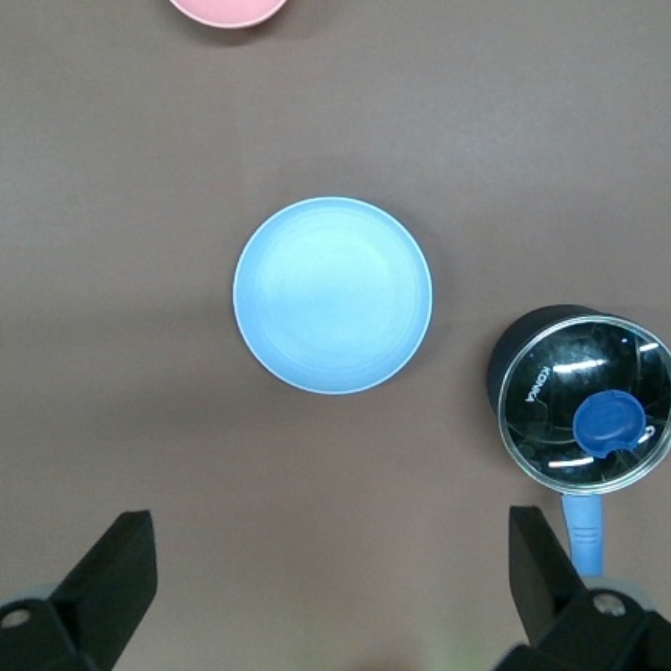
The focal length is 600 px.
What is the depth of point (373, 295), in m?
0.624
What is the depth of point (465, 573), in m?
0.673
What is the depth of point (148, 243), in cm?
61.9
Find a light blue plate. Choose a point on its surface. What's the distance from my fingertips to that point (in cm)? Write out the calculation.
Where the fingertips would meet: pixel (332, 519), depth ≈ 16.4 cm
Light blue plate: pixel (331, 281), depth ≈ 62.2 cm
Forward = object depth − fingertip depth = 62.2 − 16.4 = 45.8 cm
Right of the fingertips ≈ -3.1 cm
Down from the fingertips ≈ -7.9 cm
Total distance = √(forward² + right² + down²) = √(45.8² + (-3.1)² + (-7.9)²) = 46.6 cm
